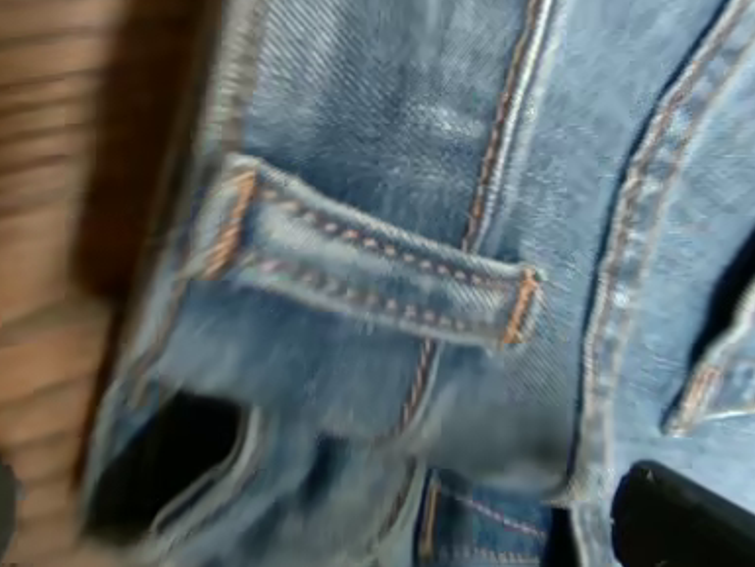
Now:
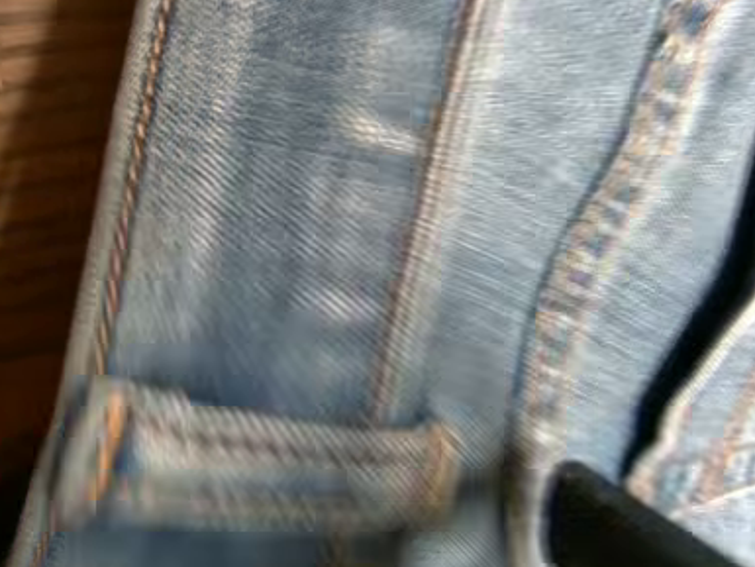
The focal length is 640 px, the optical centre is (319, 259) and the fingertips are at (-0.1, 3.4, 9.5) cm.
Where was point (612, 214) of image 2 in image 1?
[711, 78]
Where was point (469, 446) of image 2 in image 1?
[553, 292]
